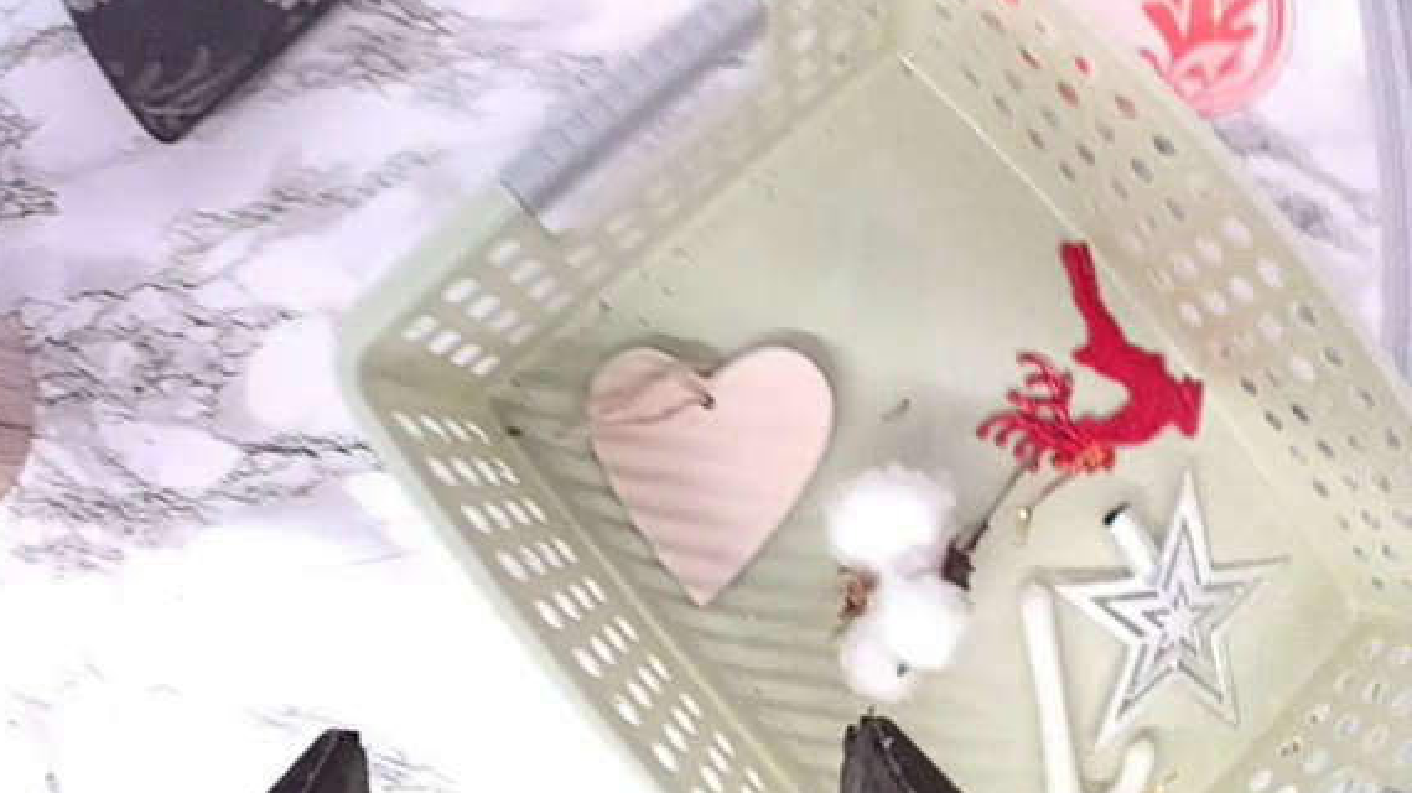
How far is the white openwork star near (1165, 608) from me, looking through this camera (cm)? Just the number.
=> 22.2
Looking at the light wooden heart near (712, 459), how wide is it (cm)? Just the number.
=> 7.0
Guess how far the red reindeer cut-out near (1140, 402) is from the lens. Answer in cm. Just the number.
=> 23.8
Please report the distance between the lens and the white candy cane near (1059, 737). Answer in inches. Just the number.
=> 8.6
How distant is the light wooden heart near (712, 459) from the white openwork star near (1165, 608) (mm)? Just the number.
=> 158
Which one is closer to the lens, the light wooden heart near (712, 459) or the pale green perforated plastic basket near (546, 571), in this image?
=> pale green perforated plastic basket
